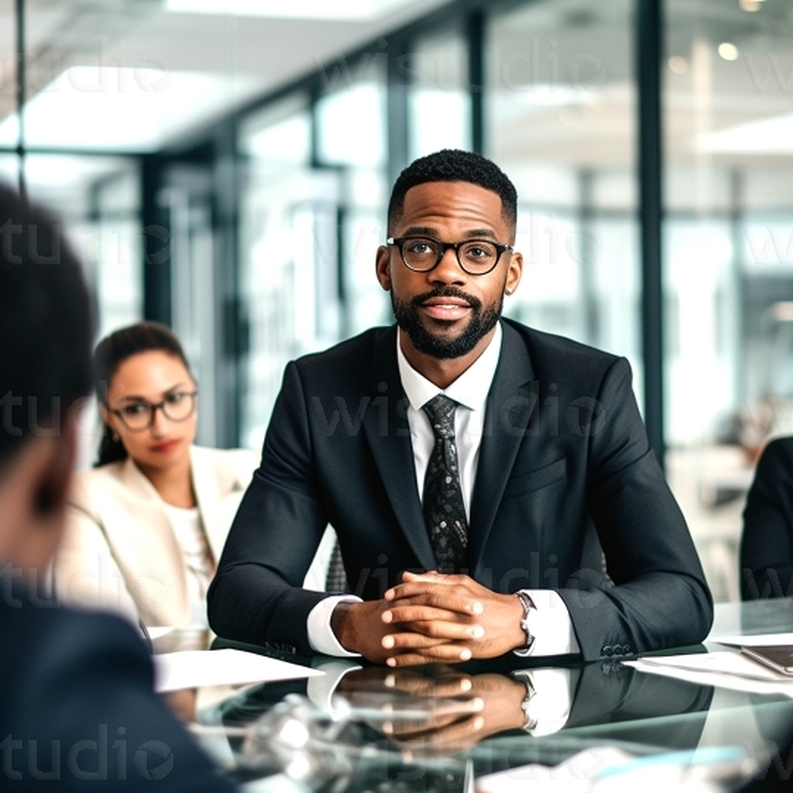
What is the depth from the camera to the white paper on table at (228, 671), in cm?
184.9
